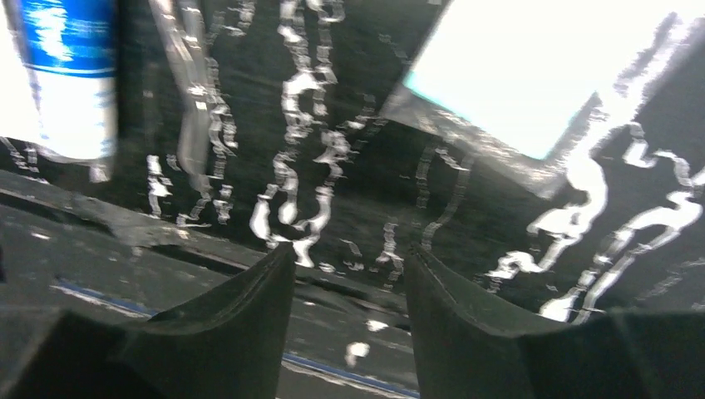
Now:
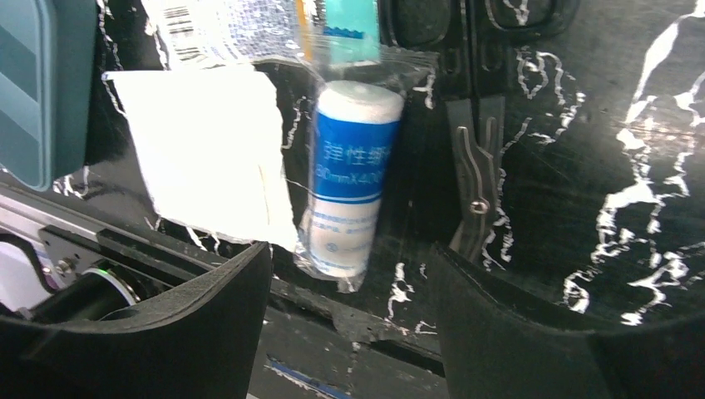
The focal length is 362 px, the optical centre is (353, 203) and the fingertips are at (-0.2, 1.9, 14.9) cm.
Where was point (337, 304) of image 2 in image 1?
[110, 206]
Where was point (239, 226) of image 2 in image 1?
out of view
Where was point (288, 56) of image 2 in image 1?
out of view
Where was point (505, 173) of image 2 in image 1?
[217, 63]
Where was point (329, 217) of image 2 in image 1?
[48, 89]
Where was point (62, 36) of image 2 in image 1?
out of view
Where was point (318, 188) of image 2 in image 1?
[29, 57]
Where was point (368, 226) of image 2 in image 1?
[101, 103]
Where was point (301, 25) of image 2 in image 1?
out of view
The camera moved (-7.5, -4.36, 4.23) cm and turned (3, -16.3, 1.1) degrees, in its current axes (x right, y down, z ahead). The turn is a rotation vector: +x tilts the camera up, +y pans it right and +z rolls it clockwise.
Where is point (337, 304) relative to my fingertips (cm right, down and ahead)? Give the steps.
In image 1: (110, 206)
Lens distortion: small
Without the rotation = (110, 206) rotated by (-3, 16.3, -1.1) degrees = (238, 227)
Disparity in x = 238 − 337 = -99 px
Pixels from centre = 238 − 353 = -115 px
Depth = (focal length × move right − pixels from centre × move ahead) ÷ disparity = (362 × (-7.5) − (-115) × 4.23) ÷ (-99) = (-2715 − (-486.45)) ÷ (-99) = -2228.55 ÷ (-99) = 22.5 cm
Right of the camera = (x − centre x) × depth ÷ focal length = (337 − 353) × 22.5 ÷ 362 = -1.0 cm
Down from the camera = (y − centre y) × depth ÷ focal length = (304 − 203) × 22.5 ÷ 362 = 6.3 cm
Offset = (right, down, depth) − fingertips = (-1.0, 6.3, 22.5) − (-0.2, 1.9, 14.9) = (-0.8, 4.4, 7.6) cm
Would closing now pinch that exact spot? no
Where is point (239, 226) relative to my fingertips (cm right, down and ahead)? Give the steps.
In image 1: out of view, so can't triangulate
Depth ≈ 21.5 cm
Right of the camera = (x − centre x) × depth ÷ focal length = (239 − 353) × 21.5 ÷ 362 = -6.8 cm
Down from the camera = (y − centre y) × depth ÷ focal length = (226 − 203) × 21.5 ÷ 362 = 1.4 cm
Offset = (right, down, depth) − fingertips = (-6.8, 1.4, 21.5) − (-0.2, 1.9, 14.9) = (-6.6, -0.5, 6.6) cm
Would closing now pinch that exact spot? no
